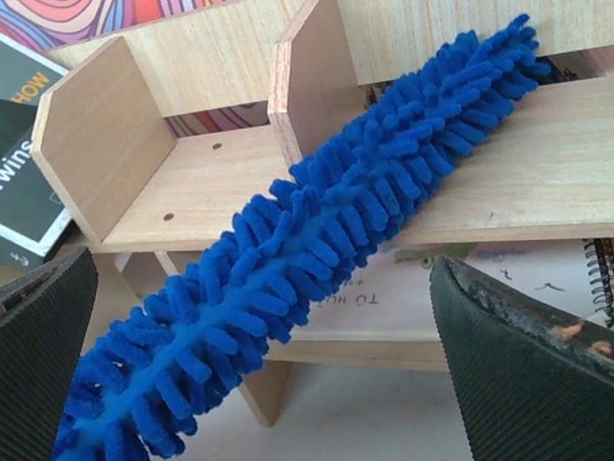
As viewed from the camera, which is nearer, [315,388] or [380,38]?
[380,38]

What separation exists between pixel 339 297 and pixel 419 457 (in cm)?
15.8

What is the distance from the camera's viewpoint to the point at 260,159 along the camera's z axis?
0.427m

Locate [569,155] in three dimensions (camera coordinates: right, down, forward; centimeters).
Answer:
(15.2, -4.4, 32.0)

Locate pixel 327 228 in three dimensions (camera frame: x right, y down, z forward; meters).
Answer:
(0.009, -0.001, 0.260)

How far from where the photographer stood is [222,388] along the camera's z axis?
232mm

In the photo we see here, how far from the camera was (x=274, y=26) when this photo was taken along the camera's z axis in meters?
0.390

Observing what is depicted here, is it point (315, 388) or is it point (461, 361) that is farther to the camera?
point (315, 388)

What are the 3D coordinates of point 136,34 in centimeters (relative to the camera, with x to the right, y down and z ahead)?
(-14.0, -16.1, 42.4)

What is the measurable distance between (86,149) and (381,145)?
0.749ft

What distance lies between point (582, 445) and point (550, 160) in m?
0.267

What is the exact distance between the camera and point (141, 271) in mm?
718

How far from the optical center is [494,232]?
29.7 centimetres

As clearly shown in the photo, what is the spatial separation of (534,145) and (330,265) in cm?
16.6

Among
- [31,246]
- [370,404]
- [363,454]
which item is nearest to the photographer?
[31,246]

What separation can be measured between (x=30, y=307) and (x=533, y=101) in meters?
0.356

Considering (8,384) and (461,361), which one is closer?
(8,384)

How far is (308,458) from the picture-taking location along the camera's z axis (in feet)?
1.641

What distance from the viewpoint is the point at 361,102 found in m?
0.411

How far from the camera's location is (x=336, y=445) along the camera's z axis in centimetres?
50.3

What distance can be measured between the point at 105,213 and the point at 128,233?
2.6 centimetres

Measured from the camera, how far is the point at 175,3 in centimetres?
71.3

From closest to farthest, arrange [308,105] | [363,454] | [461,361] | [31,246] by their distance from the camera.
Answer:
[461,361], [308,105], [31,246], [363,454]
